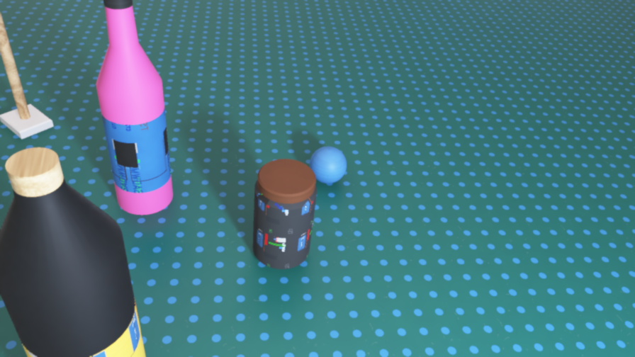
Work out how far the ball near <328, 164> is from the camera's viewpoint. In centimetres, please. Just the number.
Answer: 79.5
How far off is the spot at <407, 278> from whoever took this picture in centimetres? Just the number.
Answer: 70.2
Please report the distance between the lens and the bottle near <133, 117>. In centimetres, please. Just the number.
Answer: 64.2
